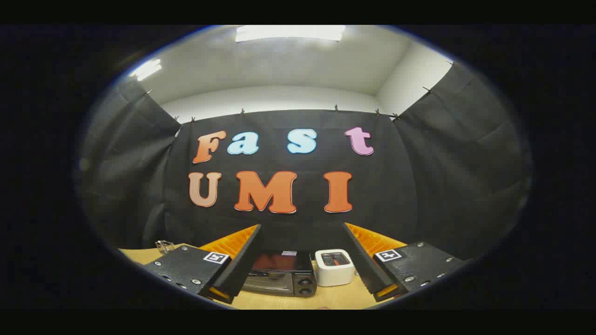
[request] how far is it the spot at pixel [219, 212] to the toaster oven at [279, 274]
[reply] about 0.697 meters
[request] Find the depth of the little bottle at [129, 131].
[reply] not in frame
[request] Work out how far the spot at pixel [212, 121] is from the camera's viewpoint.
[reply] about 1.084 meters
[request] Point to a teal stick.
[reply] not in the image
